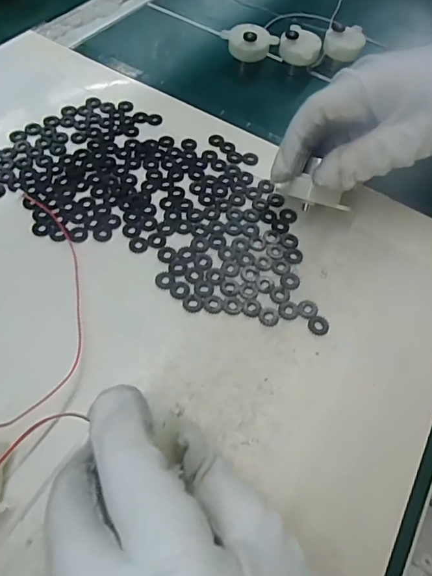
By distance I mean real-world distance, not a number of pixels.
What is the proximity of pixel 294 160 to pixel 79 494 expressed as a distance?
192 mm

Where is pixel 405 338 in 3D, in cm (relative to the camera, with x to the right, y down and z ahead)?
(9.9, 2.5, 24.9)

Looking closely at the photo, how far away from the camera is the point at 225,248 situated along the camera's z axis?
0.27 metres

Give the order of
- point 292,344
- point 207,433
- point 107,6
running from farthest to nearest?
1. point 107,6
2. point 292,344
3. point 207,433

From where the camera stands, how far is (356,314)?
10.03 inches

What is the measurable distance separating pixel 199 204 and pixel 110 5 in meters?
0.24

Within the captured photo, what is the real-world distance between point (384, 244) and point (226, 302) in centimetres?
10.7

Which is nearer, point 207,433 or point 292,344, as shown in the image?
point 207,433

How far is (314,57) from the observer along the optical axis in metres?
0.34

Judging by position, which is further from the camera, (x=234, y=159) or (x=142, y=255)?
(x=234, y=159)

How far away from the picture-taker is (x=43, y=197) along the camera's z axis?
11.08 inches

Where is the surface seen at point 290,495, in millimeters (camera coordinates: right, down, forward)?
(31, 84, 205)

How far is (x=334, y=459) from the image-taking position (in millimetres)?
214

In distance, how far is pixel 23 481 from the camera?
20.6 cm

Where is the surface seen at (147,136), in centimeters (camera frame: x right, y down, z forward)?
(-4.7, -10.5, 31.5)

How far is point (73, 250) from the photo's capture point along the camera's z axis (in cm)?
26.4

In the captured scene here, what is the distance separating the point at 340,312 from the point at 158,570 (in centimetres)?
15.4

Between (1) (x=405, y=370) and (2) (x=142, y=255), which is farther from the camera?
(2) (x=142, y=255)

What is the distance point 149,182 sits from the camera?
0.29m

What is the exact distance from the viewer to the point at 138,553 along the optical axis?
0.482ft

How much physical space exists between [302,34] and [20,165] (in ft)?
0.77

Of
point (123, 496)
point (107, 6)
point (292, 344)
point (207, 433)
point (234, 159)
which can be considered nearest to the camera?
point (123, 496)

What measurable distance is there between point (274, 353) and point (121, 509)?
4.31 inches
